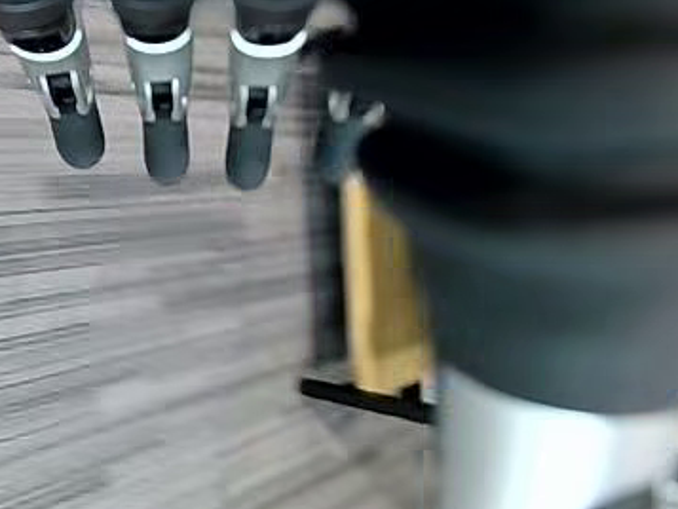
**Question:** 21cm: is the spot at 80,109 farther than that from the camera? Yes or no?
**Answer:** No.

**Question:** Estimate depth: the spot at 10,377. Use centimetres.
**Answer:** 60.0cm.

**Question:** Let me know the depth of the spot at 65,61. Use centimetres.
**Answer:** 12.0cm.

